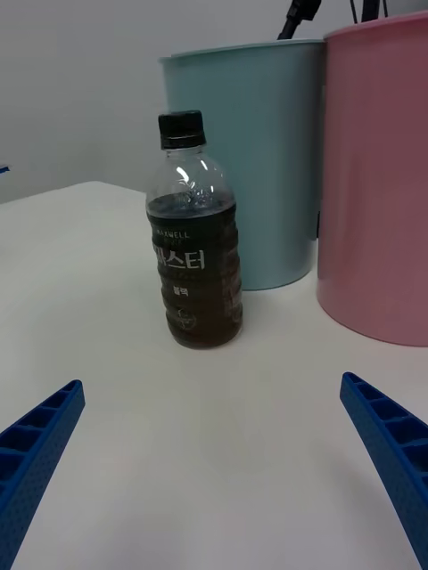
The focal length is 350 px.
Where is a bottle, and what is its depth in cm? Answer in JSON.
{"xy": [193, 236], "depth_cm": 24.5}
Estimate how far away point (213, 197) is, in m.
0.241
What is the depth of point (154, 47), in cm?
141.8
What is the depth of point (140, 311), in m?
0.360
